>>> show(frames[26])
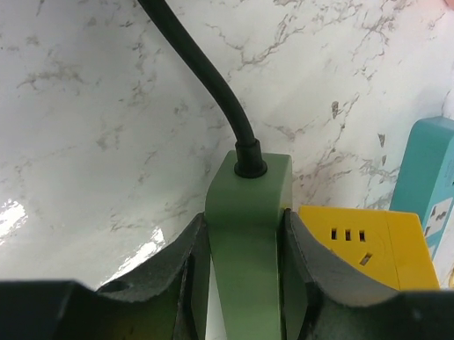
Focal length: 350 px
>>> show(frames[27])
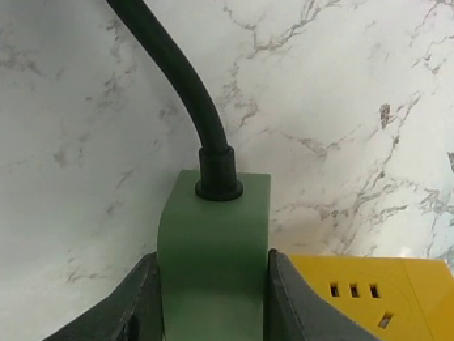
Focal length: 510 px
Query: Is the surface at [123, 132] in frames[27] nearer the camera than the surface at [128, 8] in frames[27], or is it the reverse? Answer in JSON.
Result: {"value": "surface at [128, 8] in frames[27]"}
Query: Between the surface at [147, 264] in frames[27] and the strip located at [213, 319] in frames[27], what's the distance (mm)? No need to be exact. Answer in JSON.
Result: {"value_mm": 24}
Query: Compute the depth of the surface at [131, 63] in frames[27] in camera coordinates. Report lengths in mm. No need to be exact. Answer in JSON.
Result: {"value_mm": 147}
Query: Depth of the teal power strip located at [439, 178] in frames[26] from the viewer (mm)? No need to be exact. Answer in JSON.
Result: {"value_mm": 248}
